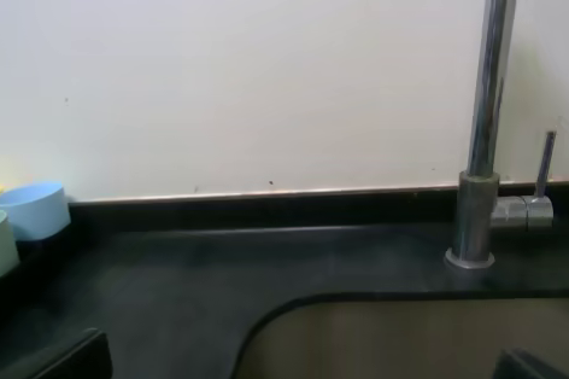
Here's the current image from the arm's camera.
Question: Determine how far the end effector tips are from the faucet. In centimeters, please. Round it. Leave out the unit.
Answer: 29

